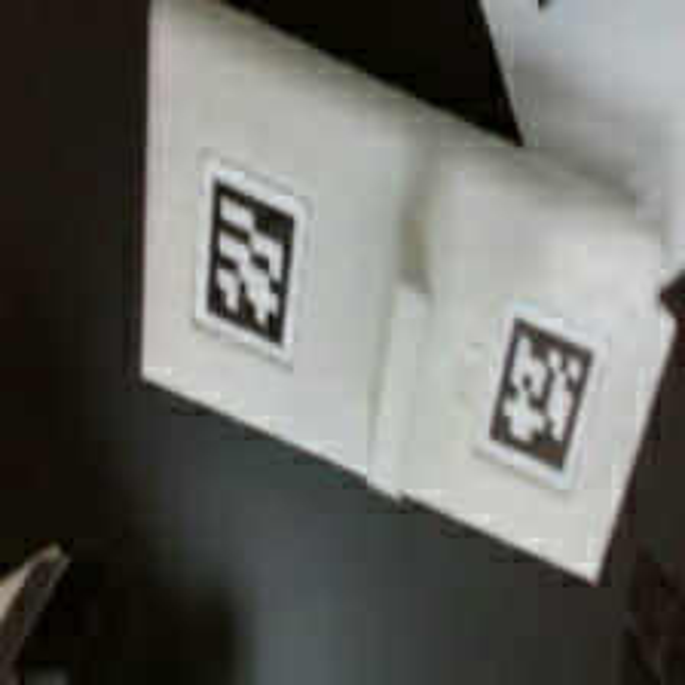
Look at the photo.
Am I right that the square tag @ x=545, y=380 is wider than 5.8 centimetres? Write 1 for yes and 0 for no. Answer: 0
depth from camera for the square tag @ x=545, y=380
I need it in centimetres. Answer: The depth is 12.0 centimetres.
